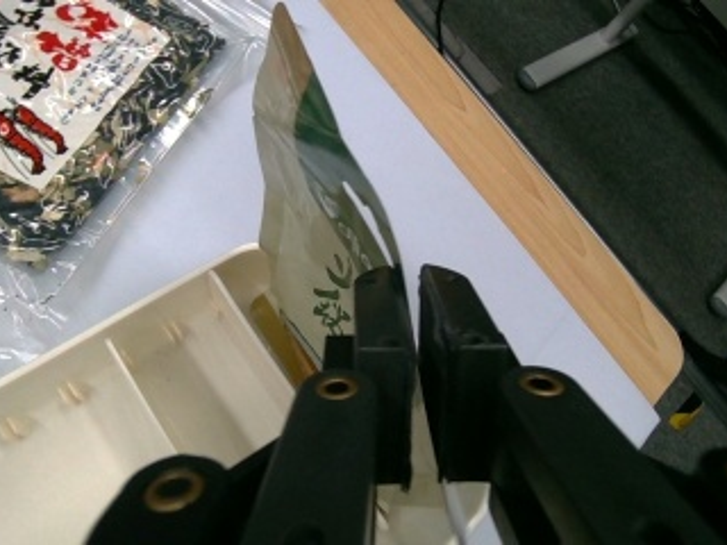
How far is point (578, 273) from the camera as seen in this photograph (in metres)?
0.354

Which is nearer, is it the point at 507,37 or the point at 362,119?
the point at 362,119

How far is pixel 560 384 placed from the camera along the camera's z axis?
0.233 ft

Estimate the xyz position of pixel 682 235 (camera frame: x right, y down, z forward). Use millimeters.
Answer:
(860, -101, 1318)

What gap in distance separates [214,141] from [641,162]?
4.584ft

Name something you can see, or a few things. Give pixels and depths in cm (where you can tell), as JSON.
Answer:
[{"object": "cream divided tray", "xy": [87, 418], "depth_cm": 22.5}, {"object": "beige-and-green pouch", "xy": [316, 214]}]

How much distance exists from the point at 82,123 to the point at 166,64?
6.0 centimetres

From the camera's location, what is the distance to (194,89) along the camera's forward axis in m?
0.287

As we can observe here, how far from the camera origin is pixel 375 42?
1.193 feet

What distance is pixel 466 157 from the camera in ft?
1.175

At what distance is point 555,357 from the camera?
31.2 cm

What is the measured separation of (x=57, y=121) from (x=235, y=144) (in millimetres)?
92

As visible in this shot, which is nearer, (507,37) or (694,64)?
(507,37)

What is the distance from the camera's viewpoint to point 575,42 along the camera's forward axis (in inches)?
57.46

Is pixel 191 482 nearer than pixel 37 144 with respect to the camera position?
Yes

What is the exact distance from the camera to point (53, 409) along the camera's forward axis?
220 millimetres

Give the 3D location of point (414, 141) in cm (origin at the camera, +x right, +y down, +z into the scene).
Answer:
(3.5, -8.9, 33.6)

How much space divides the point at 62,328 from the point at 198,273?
0.082 metres
